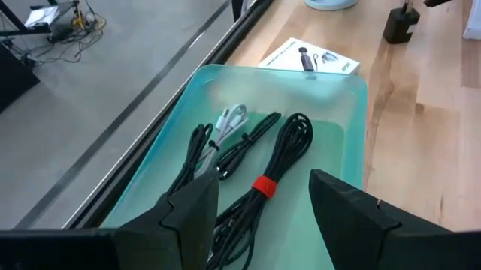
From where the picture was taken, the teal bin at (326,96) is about 11.1 inches away.
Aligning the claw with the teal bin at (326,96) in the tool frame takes 3.4 inches to the right and 0.2 inches up.
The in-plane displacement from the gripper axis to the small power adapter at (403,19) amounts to 8.5 inches to the right and 3.8 inches up.
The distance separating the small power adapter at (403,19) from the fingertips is 14.4 inches.
